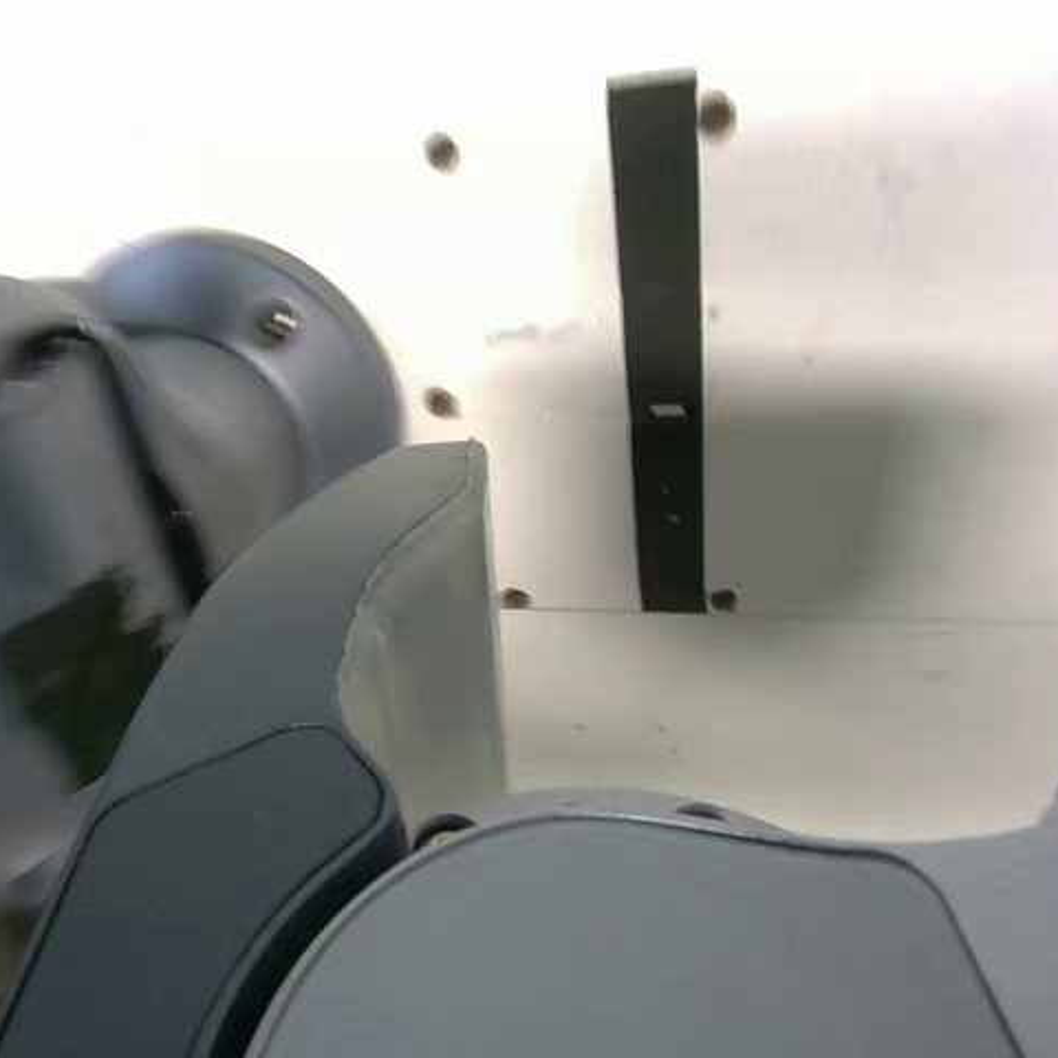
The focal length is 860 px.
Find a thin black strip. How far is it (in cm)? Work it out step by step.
Position in the image: (660, 331)
Edges: (651, 74), (663, 611)
Span in pixels = sqrt((663 - 651)^2 + (611 - 74)^2) = 537 px
Physical span: about 14.9 cm
Distance = focal length * physical span / span in pixels = 860 * 14.9 / 537 = 23.9 cm
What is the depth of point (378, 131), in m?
0.21
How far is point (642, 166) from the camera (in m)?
0.20
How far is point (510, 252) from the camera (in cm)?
21.8
